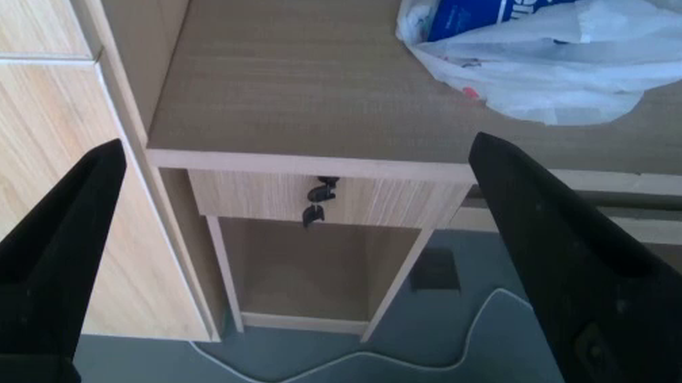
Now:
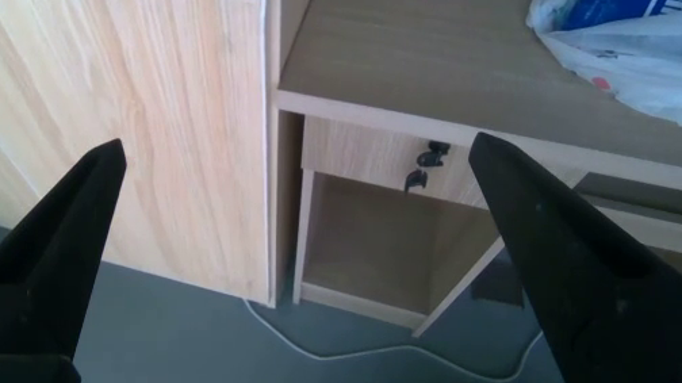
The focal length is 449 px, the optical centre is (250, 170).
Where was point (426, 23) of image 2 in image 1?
[299, 49]
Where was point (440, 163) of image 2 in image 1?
[332, 195]
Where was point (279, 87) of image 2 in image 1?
[148, 146]
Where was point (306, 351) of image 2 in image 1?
[258, 380]
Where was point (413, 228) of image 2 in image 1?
[343, 234]
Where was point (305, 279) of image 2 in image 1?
[243, 309]
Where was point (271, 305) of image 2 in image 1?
[214, 340]
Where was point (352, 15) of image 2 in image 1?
[222, 50]
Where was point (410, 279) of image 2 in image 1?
[348, 288]
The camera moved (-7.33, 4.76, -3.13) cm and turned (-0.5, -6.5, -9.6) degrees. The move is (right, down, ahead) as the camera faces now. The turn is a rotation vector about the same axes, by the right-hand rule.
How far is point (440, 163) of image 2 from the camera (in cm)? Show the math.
In image 1: (332, 195)
Lens distortion: small
Without the rotation = (332, 195) rotated by (0.5, 6.5, 9.6) degrees = (380, 210)
Disparity in x = 380 − 440 = -60 px
Pixels from centre = 380 − 250 = 130 px
Depth = (focal length × move right − pixels from centre × move ahead) / disparity = (449 × (-7.33) − 130 × (-3.13)) / (-60) = (-3291.17 − (-406.9)) / (-60) = -2884.27 / (-60) = 48.1 cm
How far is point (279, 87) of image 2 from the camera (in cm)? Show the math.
In image 1: (148, 146)
Lens distortion: small
Without the rotation = (148, 146) rotated by (0.5, 6.5, 9.6) degrees = (206, 130)
Disparity in x = 206 − 279 = -73 px
Pixels from centre = 206 − 250 = -44 px
Depth = (focal length × move right − pixels from centre × move ahead) / disparity = (449 × (-7.33) − (-44) × (-3.13)) / (-73) = (-3291.17 − 137.72) / (-73) = -3428.89 / (-73) = 47.0 cm
